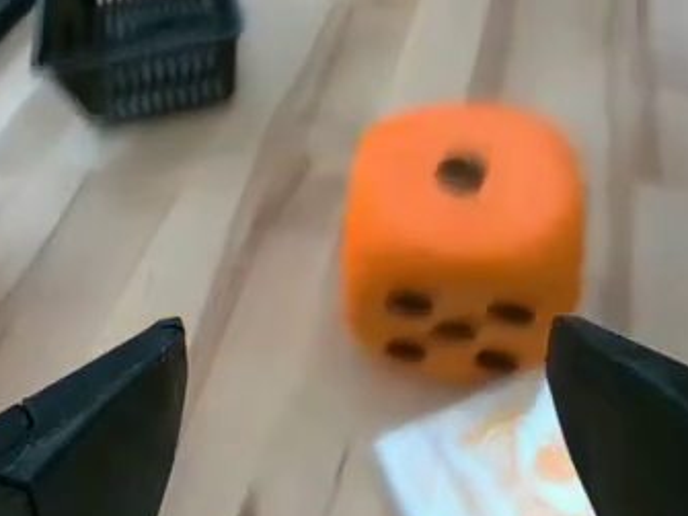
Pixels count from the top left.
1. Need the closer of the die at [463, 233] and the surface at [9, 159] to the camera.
die at [463, 233]
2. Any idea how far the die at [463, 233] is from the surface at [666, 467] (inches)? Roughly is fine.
5
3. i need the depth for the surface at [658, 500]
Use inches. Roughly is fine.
3
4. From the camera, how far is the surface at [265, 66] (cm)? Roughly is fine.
40
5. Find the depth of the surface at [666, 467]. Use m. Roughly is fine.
0.08
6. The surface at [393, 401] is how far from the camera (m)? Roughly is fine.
0.27
